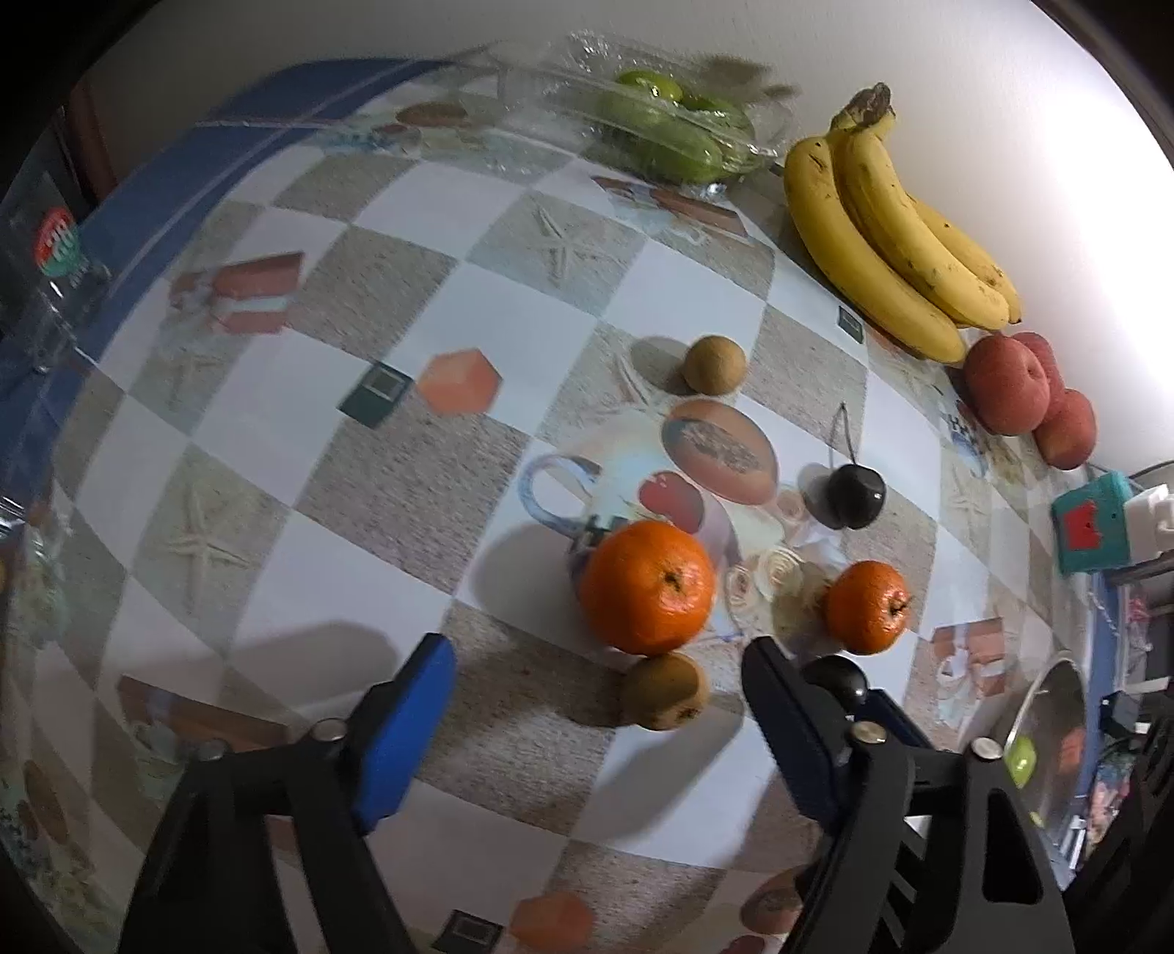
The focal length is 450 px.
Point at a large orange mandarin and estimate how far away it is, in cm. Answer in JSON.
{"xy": [646, 588], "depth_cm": 11.9}
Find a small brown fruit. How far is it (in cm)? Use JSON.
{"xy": [666, 690], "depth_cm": 12.3}
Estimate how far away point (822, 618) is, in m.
0.165
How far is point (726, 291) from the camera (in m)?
0.194
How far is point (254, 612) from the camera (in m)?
0.121
